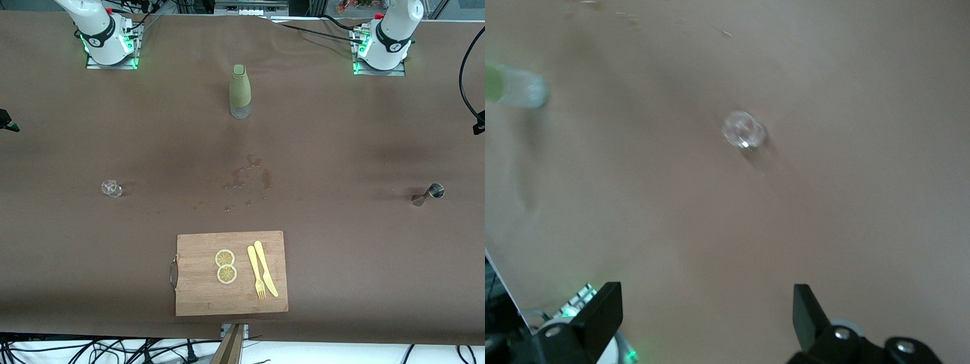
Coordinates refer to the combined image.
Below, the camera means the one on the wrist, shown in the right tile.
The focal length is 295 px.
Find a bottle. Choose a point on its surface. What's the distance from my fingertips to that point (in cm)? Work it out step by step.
Where the fingertips would meet: pixel (710, 290), depth ≈ 16.4 cm
Bottle: pixel (515, 85), depth ≈ 57.7 cm
Forward = object depth - fingertip depth = 57.7 - 16.4 = 41.3 cm
Right of the fingertips ≈ -41.4 cm
Down from the fingertips ≈ -25.4 cm
Total distance = sqrt(forward^2 + right^2 + down^2) = sqrt(41.3^2 + (-41.4)^2 + (-25.4)^2) = 63.8 cm
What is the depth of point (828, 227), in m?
0.440
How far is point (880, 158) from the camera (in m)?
0.404
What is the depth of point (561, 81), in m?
0.621
